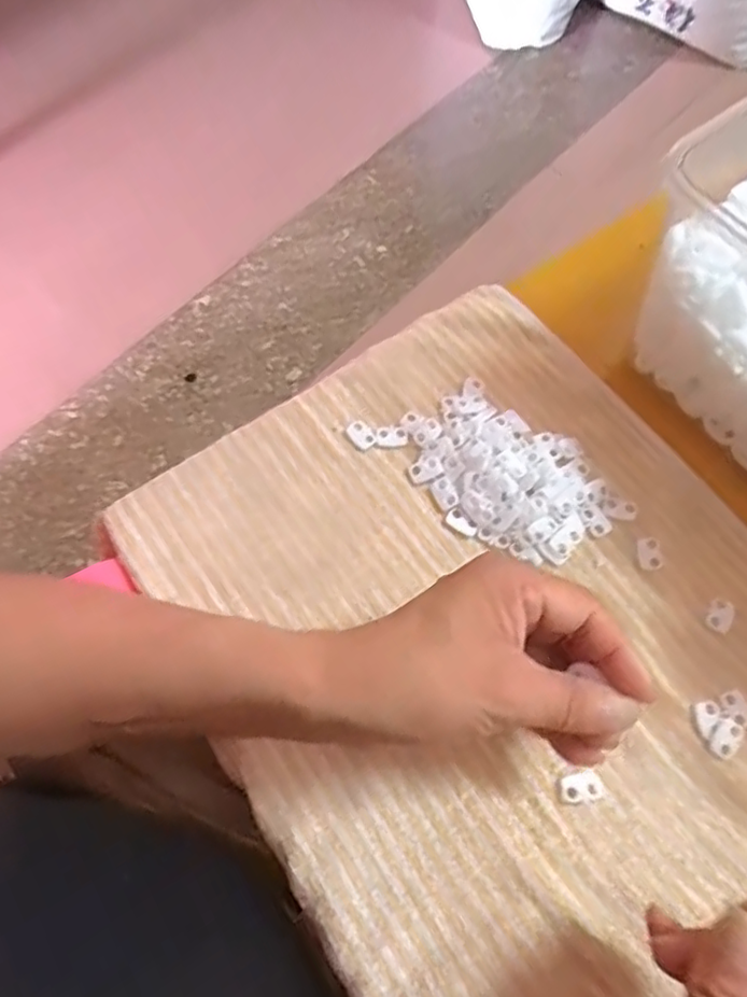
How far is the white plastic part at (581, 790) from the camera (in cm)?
31.7
